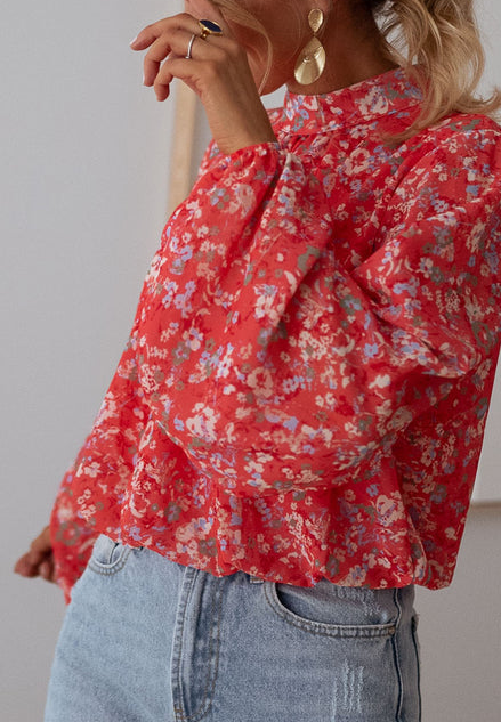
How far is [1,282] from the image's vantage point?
6.38ft

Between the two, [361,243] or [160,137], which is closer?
[361,243]

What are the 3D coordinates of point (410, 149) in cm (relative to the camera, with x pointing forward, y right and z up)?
(125, 14, 19)

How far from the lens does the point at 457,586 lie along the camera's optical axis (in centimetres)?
240

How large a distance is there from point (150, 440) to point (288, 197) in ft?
0.86

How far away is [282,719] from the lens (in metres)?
1.16

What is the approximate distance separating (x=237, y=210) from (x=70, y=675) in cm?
46

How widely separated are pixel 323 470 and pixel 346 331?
0.11 m

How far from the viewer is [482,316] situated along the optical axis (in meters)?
1.17

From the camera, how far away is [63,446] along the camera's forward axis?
2025mm

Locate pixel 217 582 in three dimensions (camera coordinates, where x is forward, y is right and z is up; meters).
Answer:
(1.19, -0.03, -0.19)

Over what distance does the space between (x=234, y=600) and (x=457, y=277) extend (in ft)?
1.07

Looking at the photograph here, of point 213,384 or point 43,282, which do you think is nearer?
point 213,384

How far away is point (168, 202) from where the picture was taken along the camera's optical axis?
2.07m

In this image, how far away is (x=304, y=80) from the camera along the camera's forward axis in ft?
4.38

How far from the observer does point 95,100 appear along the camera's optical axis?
6.51 ft

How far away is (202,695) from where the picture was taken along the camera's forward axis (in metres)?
1.17

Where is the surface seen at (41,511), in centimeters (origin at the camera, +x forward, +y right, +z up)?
(201, -30, -22)

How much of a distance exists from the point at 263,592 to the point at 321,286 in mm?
264

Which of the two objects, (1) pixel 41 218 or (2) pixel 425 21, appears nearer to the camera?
(2) pixel 425 21

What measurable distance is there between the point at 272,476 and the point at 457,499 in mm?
228
